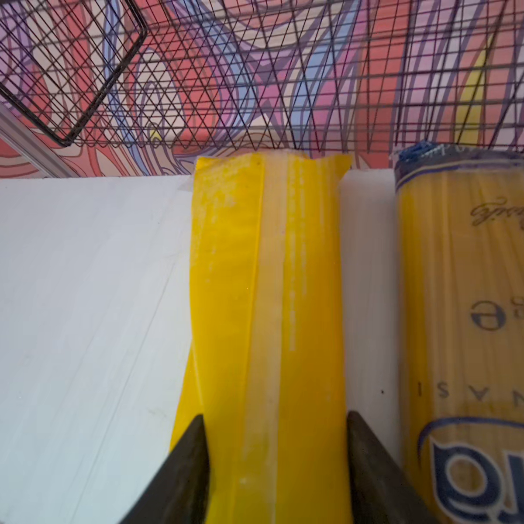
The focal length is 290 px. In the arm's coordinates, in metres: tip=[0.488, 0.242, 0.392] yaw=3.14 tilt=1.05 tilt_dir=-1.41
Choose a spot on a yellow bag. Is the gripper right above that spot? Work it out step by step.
Yellow bag: at (263, 383)
Spot straight below the gripper: (267, 428)
Offset right in the picture ≈ 0.001 m
Offset up in the picture ≈ 0.012 m
Picture right, in the arm's axes = (cos(yaw), sin(yaw)) = (cos(3.14), sin(3.14)) = (-1.000, 0.002)
Picture up, in the arm's axes = (-sin(yaw), cos(yaw)) = (-0.002, -1.000)
Move = offset right × picture right + offset up × picture up = 0.001 × (-1.000, 0.002) + 0.012 × (-0.002, -1.000) = (-0.001, -0.012) m
New position = tip + move = (0.488, 0.242) + (-0.001, -0.012) = (0.487, 0.230) m
Distance to move = √((-0.001)² + (-0.012)²) = 0.012 m
Lined up (within 0.02 m)? 0.012 < 0.02, so yes
